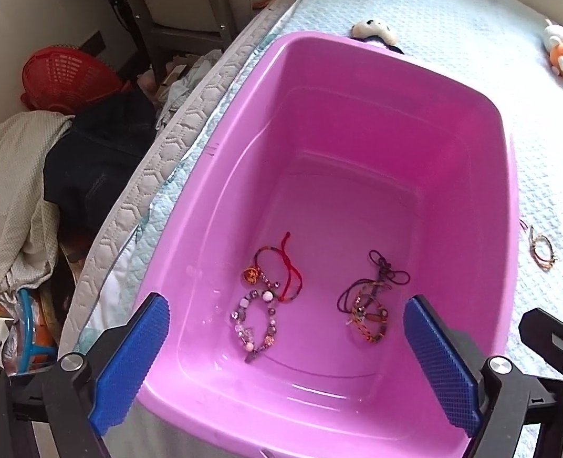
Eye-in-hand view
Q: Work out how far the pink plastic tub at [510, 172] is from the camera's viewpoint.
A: Approx. 229mm.
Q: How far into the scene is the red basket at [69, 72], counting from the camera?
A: Approx. 652mm.
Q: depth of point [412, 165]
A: Approx. 392mm.
